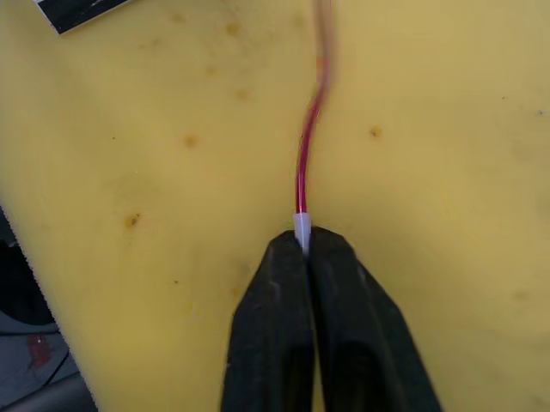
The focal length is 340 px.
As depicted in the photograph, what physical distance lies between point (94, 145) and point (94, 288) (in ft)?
0.163

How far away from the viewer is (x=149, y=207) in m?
0.111

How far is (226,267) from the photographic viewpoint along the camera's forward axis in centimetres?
10.5

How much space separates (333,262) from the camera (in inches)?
2.97

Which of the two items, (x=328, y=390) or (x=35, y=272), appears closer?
(x=328, y=390)

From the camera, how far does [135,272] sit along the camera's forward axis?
105mm

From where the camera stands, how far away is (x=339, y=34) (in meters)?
0.132

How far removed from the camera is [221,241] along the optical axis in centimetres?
10.8

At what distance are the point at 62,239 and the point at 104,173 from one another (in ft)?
0.082

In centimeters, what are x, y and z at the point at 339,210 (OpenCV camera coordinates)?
(2.1, 0.2, 11.0)

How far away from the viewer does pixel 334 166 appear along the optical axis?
11.5 centimetres

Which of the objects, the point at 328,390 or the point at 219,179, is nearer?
the point at 328,390

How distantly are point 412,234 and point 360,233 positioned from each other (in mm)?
17

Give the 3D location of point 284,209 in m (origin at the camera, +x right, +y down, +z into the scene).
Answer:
(0.003, 0.002, 0.110)

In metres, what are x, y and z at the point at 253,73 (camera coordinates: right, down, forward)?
(-0.008, -0.050, 0.128)

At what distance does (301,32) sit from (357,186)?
68 mm

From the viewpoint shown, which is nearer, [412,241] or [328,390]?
[328,390]

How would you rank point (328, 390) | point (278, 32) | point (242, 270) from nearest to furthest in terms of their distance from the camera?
point (328, 390)
point (242, 270)
point (278, 32)

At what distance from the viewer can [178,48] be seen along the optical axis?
0.433ft

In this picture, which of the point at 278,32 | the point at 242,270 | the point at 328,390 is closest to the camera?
the point at 328,390

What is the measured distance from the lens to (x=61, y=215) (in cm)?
11.0

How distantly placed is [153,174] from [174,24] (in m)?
0.066

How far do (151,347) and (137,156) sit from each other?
0.063 m
